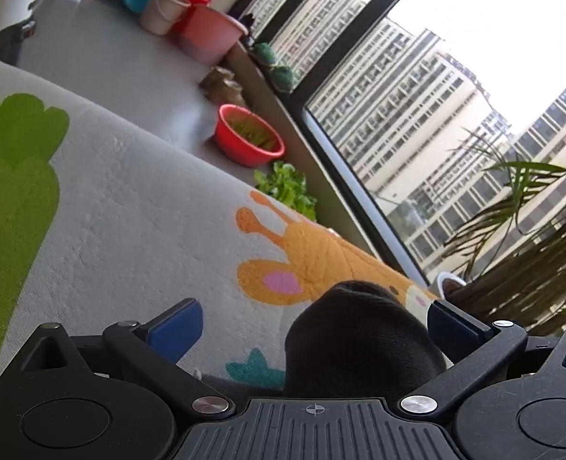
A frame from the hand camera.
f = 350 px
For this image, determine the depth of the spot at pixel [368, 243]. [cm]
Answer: Around 121.7 centimeters.
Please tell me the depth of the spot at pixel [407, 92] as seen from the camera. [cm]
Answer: Its depth is about 133.9 centimeters.
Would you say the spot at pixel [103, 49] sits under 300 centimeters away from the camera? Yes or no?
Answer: Yes
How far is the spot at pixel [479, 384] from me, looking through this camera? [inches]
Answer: The camera is 2.7 inches from the spot at pixel [479, 384].
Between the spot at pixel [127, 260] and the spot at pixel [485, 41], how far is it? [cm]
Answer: About 147.9 centimeters, straight-line.
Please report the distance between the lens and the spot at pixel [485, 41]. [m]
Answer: About 1.094 meters.
